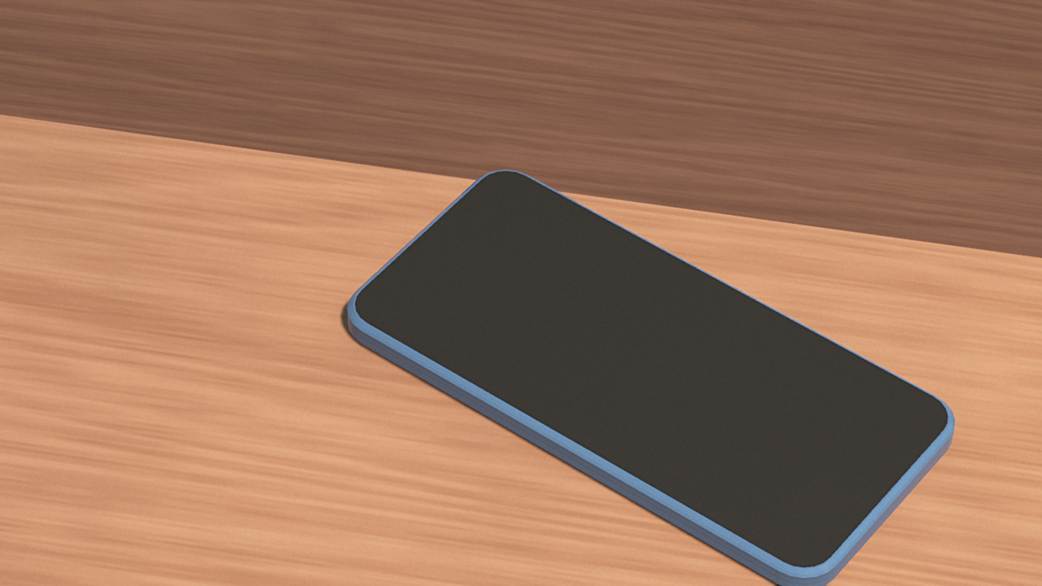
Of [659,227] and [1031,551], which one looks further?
[659,227]

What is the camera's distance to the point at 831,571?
882 millimetres

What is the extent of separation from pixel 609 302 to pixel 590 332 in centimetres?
1.2

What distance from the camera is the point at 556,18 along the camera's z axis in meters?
2.100

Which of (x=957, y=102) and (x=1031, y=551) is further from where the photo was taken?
(x=957, y=102)

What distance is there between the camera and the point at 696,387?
0.920m

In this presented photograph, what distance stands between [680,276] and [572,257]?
29mm

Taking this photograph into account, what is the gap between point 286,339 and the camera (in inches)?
36.96

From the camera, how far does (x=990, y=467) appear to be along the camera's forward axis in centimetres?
91.4

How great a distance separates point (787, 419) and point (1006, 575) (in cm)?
6.9

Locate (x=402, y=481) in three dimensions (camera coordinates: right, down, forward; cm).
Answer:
(-3.0, 4.8, 90.6)

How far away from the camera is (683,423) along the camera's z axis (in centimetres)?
91.1

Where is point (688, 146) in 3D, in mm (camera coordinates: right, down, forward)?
(95, -83, 2029)

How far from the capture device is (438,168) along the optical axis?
201.2 centimetres

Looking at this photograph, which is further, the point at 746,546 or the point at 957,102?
the point at 957,102

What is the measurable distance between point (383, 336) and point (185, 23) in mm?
1183

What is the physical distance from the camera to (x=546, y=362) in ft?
3.033
